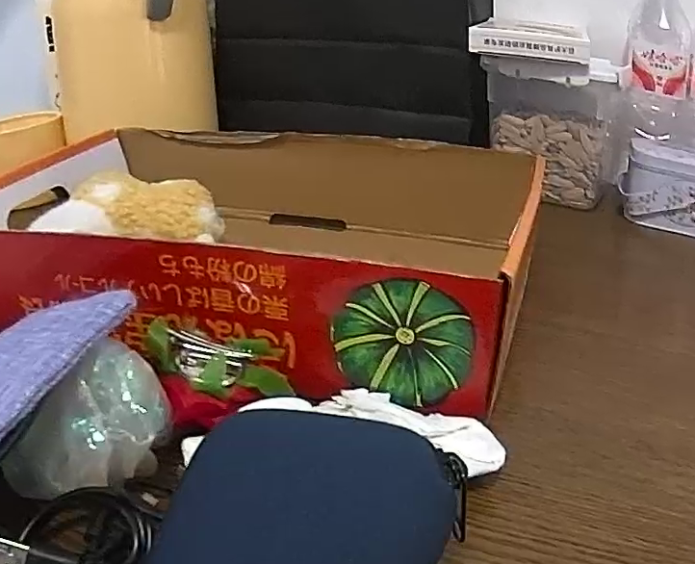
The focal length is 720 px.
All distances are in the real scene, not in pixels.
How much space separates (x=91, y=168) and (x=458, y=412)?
36.1 centimetres

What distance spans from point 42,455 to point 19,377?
0.098 feet

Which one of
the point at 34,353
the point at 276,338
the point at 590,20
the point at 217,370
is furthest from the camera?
the point at 590,20

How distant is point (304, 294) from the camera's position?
0.964 feet

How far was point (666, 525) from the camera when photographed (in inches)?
9.65

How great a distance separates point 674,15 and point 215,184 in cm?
45.5

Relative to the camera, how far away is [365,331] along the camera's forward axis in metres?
0.29

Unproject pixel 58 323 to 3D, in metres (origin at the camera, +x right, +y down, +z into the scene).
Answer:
(-0.104, 0.013, 0.244)

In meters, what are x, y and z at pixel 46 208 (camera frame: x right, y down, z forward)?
(-0.209, -0.058, 0.475)

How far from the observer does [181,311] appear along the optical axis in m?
0.32

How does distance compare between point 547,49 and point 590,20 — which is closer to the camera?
point 547,49

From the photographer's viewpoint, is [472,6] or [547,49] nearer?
[547,49]

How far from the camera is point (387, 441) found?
159 millimetres

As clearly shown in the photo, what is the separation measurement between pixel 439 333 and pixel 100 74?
42.9 centimetres

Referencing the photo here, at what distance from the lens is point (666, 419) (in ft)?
1.03

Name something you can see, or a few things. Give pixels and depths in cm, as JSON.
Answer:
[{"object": "dark navy zippered fabric pouch", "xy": [289, 557], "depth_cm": 12.9}]

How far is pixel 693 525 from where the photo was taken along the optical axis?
24.6cm

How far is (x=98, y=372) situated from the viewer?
0.23 meters
